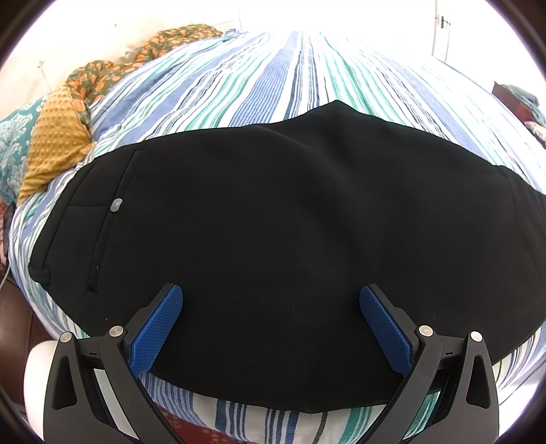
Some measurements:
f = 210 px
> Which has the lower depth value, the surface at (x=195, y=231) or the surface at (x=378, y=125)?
The surface at (x=195, y=231).
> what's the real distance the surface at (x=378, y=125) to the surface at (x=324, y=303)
0.164 meters.
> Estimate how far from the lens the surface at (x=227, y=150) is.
0.149 meters.
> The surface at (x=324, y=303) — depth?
0.099 meters.
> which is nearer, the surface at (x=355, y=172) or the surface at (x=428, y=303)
The surface at (x=428, y=303).
